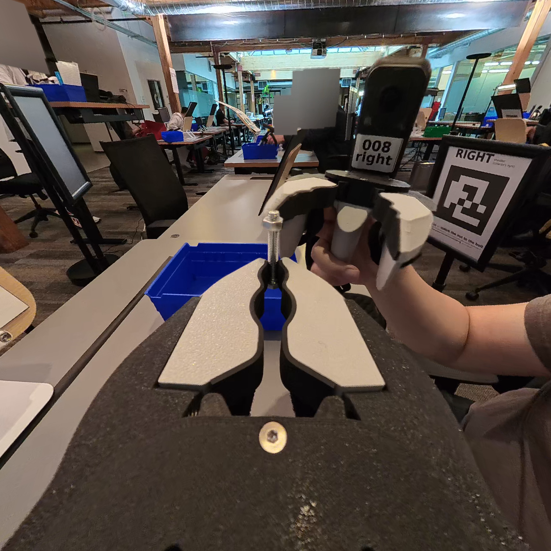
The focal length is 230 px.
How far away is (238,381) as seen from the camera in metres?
0.07

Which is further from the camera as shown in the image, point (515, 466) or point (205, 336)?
point (515, 466)

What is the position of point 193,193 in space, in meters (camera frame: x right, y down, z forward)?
(-1.357, -1.357, 3.815)

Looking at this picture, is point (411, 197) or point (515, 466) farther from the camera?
point (515, 466)

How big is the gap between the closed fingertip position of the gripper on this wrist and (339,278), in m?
0.09

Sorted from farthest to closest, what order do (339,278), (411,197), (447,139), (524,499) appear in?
(447,139) > (524,499) > (339,278) > (411,197)

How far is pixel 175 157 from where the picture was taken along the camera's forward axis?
3.93m

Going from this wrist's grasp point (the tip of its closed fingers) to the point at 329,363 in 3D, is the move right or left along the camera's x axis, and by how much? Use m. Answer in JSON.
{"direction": "right", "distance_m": 0.017}

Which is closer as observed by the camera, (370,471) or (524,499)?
(370,471)

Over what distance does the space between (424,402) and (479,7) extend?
23.730 ft

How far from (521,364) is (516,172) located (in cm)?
46.0

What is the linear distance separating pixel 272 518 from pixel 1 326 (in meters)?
0.46

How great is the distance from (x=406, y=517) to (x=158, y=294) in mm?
504

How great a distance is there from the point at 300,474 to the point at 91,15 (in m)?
7.78

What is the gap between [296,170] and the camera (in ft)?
5.53

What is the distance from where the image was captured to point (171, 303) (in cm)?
44.4

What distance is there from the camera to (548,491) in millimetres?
264

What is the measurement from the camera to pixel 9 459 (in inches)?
12.11

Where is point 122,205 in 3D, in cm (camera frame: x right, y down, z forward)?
(-223.5, -102.6, 336.8)

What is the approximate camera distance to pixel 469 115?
491.1cm

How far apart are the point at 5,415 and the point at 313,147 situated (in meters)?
2.26

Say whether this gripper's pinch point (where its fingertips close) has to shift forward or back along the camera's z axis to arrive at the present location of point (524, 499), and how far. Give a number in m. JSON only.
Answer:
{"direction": "forward", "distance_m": 0.133}

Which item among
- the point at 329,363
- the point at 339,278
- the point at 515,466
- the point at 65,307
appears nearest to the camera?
the point at 329,363

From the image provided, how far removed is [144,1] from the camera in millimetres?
4001

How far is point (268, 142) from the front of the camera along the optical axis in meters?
2.05

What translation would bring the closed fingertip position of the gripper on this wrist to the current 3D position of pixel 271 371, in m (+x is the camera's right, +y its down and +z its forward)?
(-0.006, 0.179, 0.267)

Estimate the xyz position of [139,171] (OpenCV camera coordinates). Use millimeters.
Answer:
(-759, -578, 1288)
